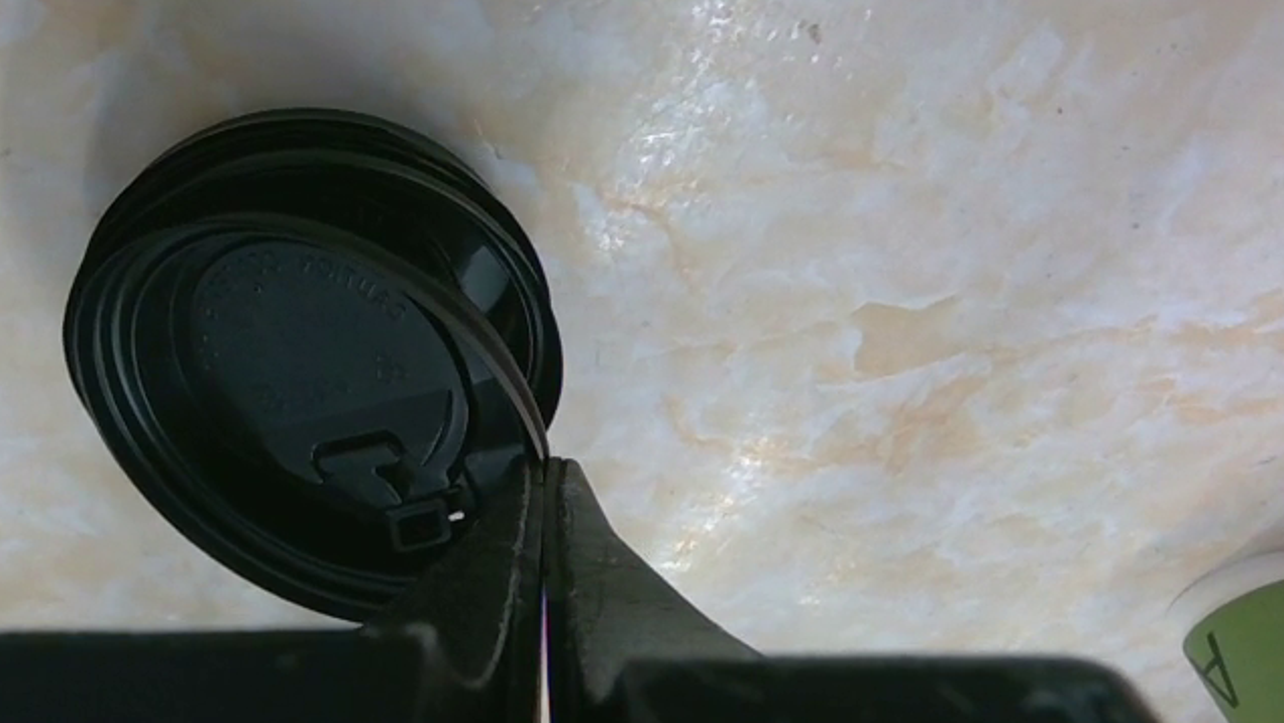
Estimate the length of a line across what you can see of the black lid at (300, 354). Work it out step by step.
Real size ~ 9.2 cm
Edges: (150, 497), (482, 184)
Apparent size = sqrt((482 - 150)**2 + (497 - 184)**2) = 456 px
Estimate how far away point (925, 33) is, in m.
0.183
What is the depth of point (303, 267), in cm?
15.0
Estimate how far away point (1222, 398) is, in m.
0.292
